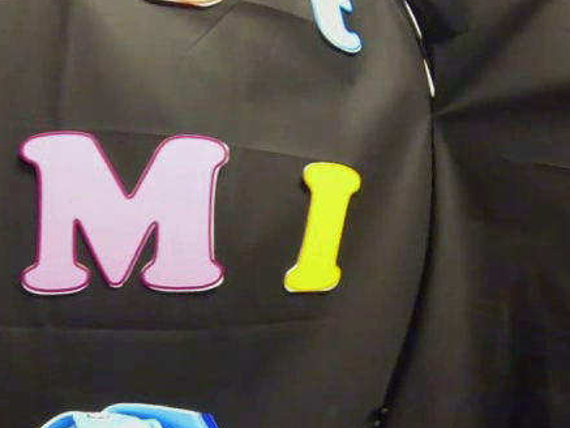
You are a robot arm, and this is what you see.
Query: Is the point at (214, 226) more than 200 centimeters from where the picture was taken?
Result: no
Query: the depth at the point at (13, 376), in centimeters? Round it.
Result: ~56 centimeters
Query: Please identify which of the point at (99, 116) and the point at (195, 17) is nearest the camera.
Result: the point at (99, 116)
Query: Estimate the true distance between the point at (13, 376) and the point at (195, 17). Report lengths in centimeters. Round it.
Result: ~87 centimeters
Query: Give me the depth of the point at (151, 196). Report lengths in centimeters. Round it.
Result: ~70 centimeters
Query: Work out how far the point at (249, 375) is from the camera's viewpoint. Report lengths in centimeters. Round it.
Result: ~82 centimeters
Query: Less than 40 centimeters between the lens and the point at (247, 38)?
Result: no
